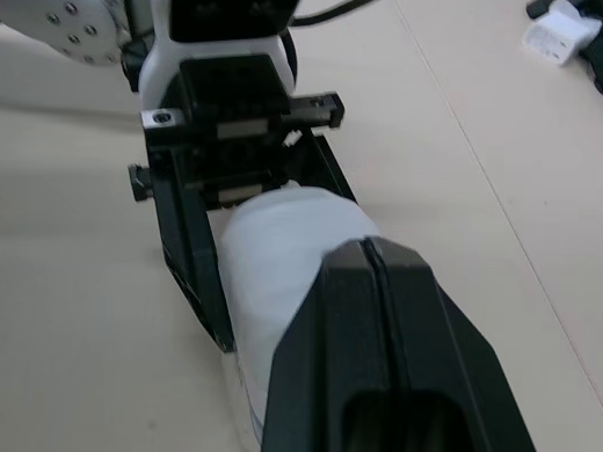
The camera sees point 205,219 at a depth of 15 cm.
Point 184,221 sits 15 cm from the camera.
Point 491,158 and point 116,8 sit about 26 cm from each other.
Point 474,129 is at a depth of 35 cm.
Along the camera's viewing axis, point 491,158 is 33 cm out.
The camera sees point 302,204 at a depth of 13 cm.
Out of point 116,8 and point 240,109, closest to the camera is point 240,109.
